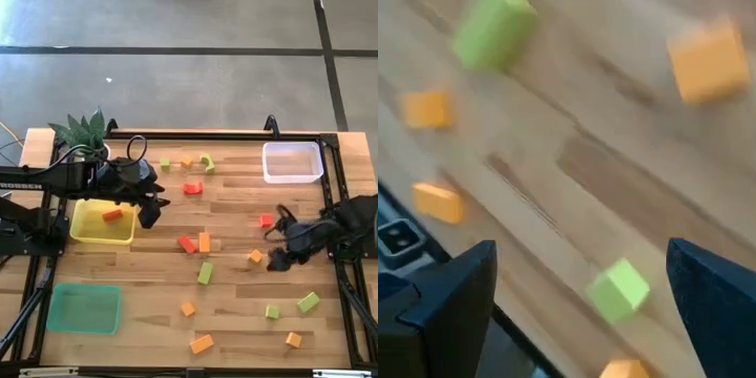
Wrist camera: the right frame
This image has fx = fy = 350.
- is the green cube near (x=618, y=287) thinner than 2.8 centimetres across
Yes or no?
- No
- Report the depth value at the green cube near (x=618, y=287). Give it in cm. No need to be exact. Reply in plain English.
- Estimated at 25 centimetres.
